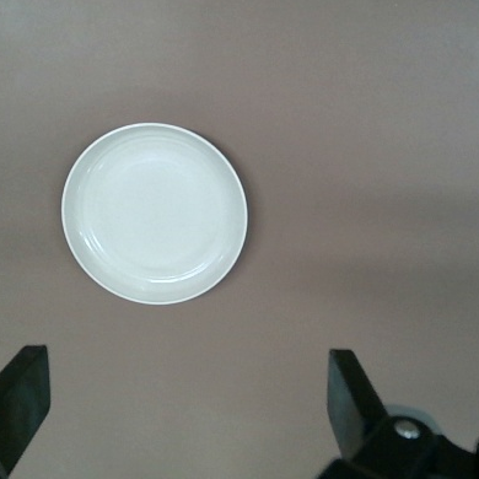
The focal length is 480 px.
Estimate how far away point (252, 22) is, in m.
0.482
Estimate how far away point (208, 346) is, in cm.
55.8
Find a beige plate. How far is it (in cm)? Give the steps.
Pixel: (154, 213)
Opposite edges: (62, 214), (248, 214)
Apparent size = 248 - 62 = 186 px
True size ≈ 20.1 cm
Distance = focal length * true size / apparent size = 480 * 20.1 / 186 = 51.9 cm
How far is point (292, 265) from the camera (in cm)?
53.1
